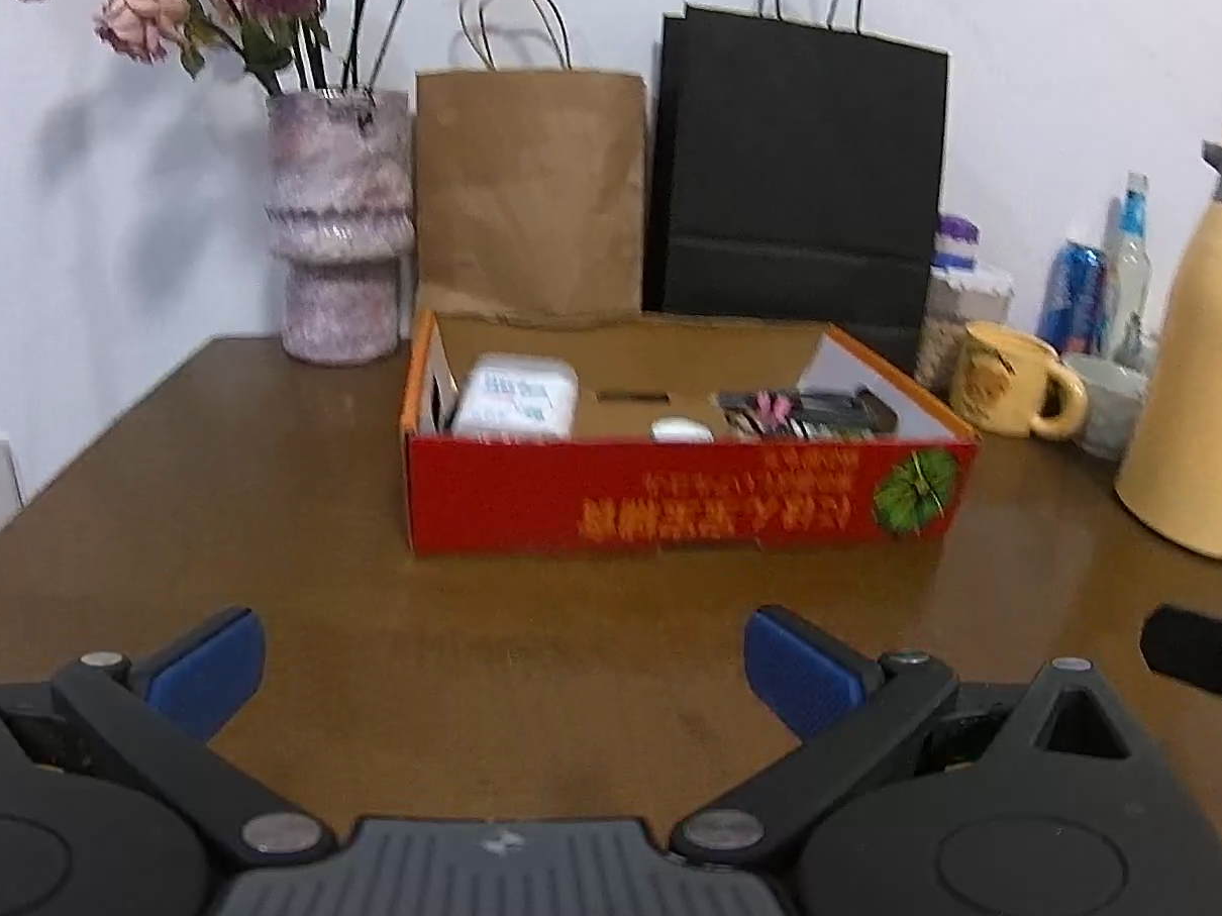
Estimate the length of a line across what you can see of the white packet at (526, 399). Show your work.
Physical size ≈ 6.8 cm
Endpoints: (460, 394), (577, 403)
Apparent size = √((577 - 460)² + (403 - 394)²) = 117 px
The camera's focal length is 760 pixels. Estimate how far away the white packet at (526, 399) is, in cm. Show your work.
Depth = focal length · physical size / apparent size = 760 · 6.8 / 117 = 44.2 cm
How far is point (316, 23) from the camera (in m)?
0.531
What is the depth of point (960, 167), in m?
0.688
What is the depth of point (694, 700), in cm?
30.1
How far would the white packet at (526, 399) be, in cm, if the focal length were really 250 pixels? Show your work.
Depth = focal length · physical size / apparent size = 250 · 6.8 / 117 = 14.5 cm
